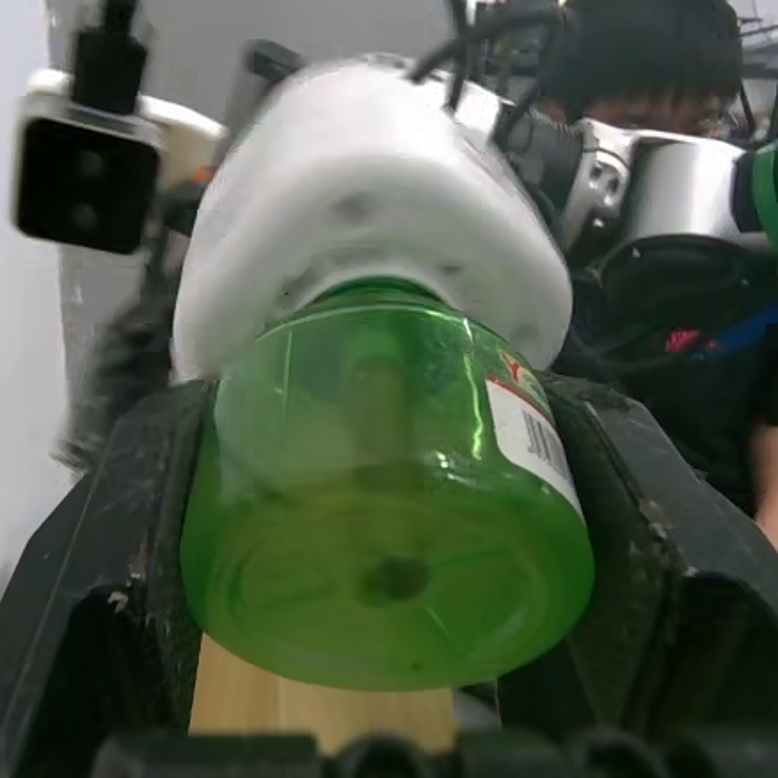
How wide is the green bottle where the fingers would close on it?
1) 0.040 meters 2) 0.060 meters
1
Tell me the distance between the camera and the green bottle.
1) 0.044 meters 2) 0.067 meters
2
